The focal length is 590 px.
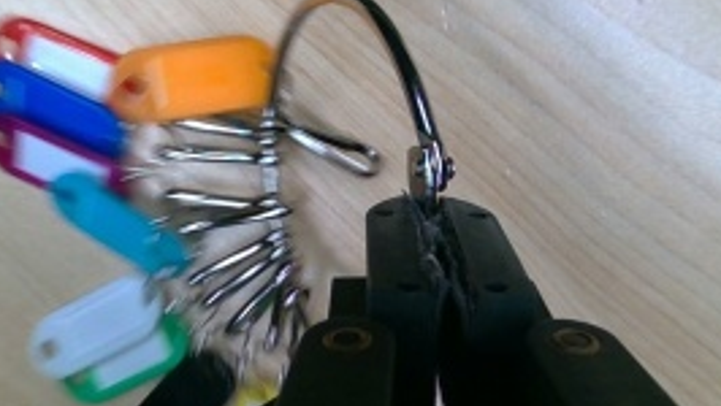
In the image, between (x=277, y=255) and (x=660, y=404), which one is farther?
(x=277, y=255)

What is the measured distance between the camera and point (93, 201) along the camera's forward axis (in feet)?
0.568

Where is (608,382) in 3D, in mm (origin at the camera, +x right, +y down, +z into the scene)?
(28, 21, 65)

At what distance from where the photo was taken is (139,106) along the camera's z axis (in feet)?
0.549

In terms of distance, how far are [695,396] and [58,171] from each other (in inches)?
8.48

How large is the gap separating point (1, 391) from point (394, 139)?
0.519 ft

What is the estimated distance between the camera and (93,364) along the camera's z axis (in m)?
0.191

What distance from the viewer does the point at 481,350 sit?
8.1cm

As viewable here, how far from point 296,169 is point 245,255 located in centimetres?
3.2

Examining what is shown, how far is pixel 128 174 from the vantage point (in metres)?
0.186

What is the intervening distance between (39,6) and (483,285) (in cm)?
16.8

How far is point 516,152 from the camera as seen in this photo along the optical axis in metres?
0.181

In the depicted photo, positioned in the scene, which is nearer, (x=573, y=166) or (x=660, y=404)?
(x=660, y=404)

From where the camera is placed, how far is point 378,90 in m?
0.181

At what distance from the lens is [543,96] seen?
0.178 metres

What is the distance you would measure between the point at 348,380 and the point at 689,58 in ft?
0.527

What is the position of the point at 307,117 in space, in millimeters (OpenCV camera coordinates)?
(-16, -26, 183)

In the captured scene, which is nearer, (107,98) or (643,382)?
(643,382)

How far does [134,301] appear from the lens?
0.617ft

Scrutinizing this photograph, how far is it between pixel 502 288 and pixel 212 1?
0.137 meters

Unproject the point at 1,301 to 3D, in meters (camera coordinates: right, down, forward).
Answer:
(-0.119, 0.033, 0.196)
